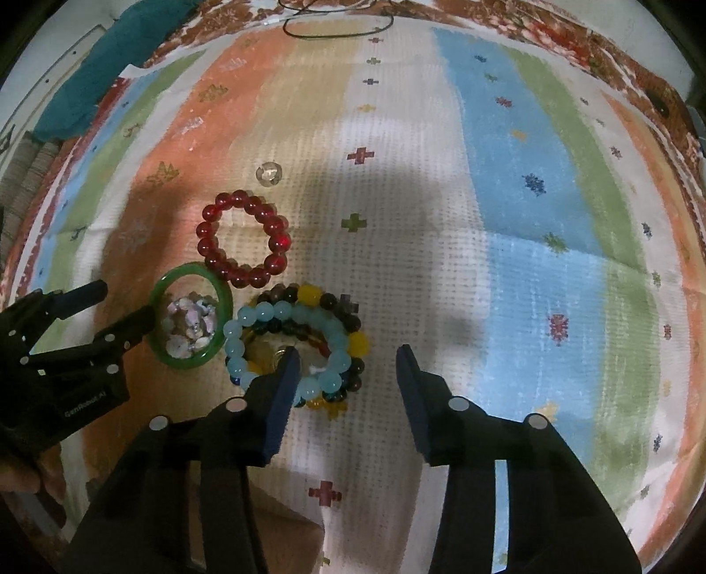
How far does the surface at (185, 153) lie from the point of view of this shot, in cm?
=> 20.2 cm
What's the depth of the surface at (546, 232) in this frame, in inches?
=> 6.2 in
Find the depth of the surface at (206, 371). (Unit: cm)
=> 14.9 cm
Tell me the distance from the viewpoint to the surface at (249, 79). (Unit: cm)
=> 23.0 cm
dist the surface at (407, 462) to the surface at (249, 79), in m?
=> 0.388 m
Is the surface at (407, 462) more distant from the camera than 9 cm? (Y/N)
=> Y
